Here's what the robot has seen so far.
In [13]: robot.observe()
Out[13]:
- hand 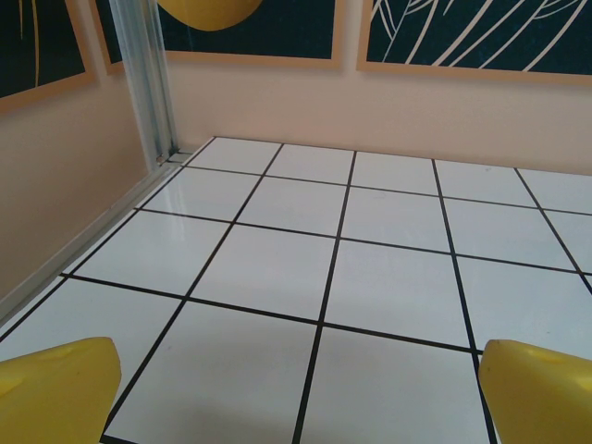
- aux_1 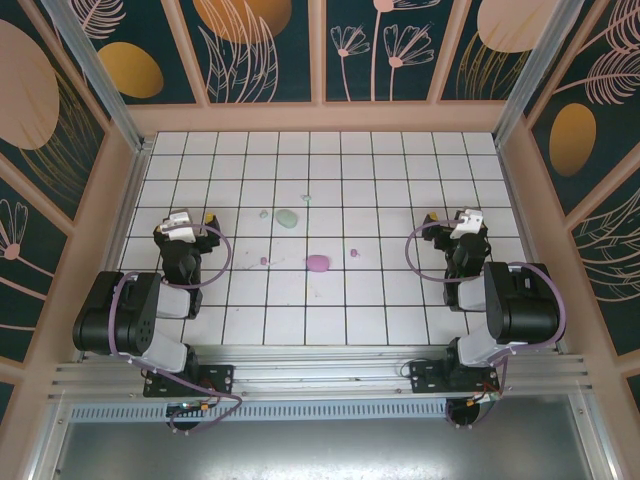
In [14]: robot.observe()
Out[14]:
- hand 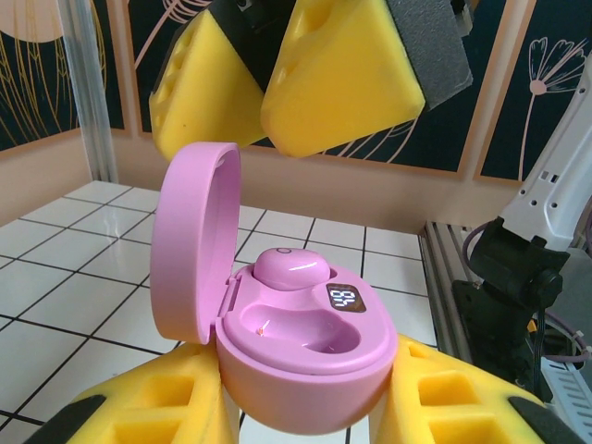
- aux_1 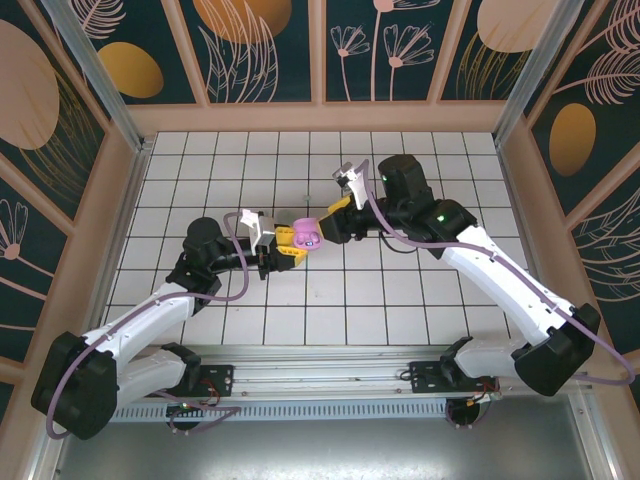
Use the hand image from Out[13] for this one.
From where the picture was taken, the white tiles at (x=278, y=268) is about 29.6 cm away.
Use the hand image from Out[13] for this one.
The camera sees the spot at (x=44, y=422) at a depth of 6.8 cm.
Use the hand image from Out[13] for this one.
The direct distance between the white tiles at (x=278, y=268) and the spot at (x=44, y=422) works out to 23.1 cm.
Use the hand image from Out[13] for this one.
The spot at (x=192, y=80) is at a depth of 49.0 cm.
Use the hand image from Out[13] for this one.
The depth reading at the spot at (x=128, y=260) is 30.2 cm.
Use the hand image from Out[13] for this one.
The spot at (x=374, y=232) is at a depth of 33.9 cm.
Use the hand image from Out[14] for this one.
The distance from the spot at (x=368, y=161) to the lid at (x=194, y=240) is 69.4 cm.
